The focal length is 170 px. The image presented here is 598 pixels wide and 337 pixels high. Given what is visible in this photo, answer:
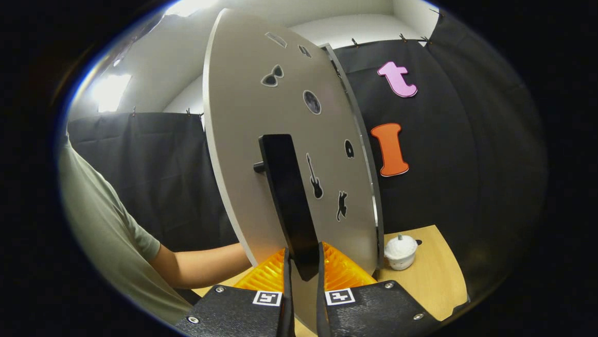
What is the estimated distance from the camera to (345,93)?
34.4cm

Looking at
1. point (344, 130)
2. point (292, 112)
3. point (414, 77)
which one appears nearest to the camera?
point (292, 112)

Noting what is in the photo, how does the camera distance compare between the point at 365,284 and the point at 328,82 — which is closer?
the point at 365,284

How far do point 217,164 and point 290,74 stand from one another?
17.9cm

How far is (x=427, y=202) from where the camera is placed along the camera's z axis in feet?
2.06

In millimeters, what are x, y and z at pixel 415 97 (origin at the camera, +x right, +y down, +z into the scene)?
(570, -400, 589)

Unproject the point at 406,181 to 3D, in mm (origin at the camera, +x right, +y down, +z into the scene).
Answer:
(522, 69, 674)

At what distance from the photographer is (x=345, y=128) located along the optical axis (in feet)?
0.94

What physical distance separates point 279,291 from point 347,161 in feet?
0.77

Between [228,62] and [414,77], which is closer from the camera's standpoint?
[228,62]

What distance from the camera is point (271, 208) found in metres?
0.14

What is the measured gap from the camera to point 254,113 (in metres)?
0.14

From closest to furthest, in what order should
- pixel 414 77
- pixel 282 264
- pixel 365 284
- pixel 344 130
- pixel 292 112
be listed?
1. pixel 365 284
2. pixel 282 264
3. pixel 292 112
4. pixel 344 130
5. pixel 414 77

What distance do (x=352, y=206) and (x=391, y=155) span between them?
0.58 m

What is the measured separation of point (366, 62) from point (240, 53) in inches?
32.30

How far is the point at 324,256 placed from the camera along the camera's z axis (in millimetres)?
116

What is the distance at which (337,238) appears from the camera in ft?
0.64

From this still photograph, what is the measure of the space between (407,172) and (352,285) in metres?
0.77

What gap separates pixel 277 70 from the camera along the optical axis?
180 millimetres

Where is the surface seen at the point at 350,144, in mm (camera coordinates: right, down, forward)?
(95, -51, 289)

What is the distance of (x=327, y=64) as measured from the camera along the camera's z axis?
324 millimetres

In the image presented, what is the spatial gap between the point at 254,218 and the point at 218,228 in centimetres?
83.4

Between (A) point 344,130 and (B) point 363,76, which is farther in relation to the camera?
(B) point 363,76
